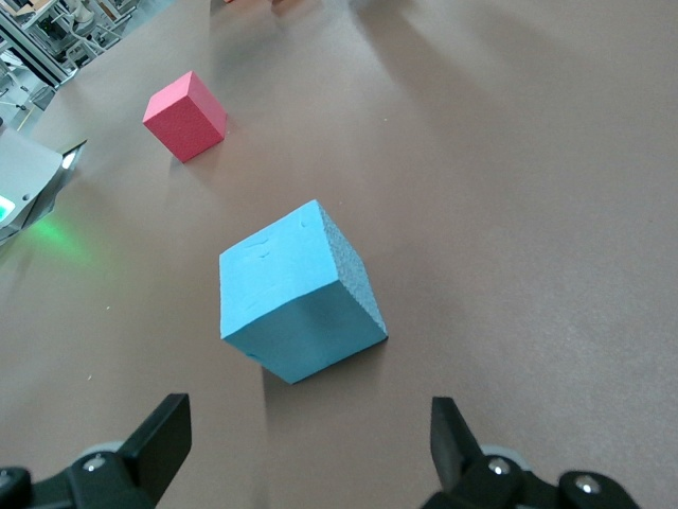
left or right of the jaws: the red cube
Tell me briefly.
Hmm, left.

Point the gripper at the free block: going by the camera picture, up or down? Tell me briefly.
Go up.

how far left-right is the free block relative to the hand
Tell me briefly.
Best guess: 0.008 metres left.

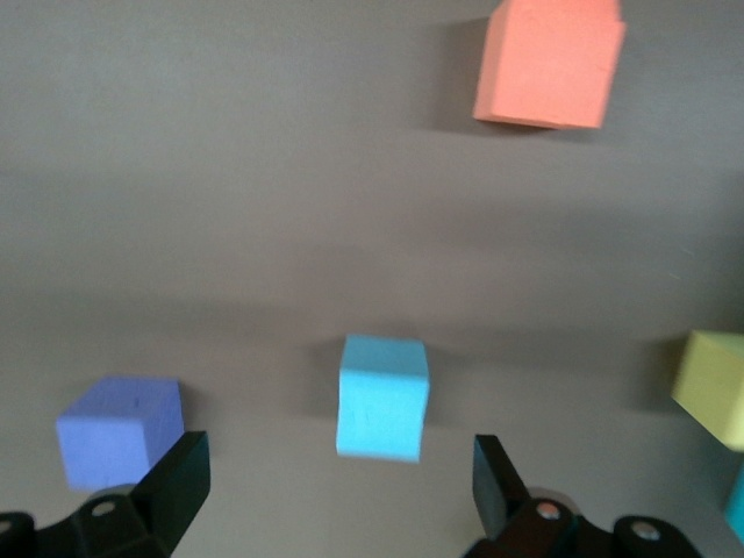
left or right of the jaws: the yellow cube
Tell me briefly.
Hmm, right.

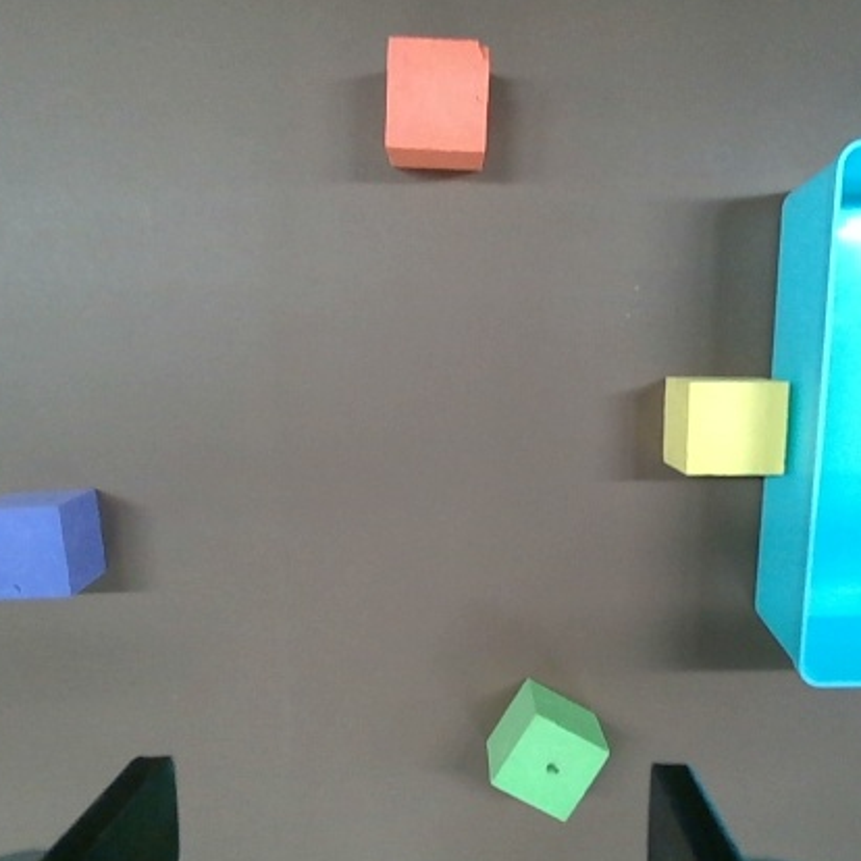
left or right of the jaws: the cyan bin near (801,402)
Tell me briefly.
Hmm, right.

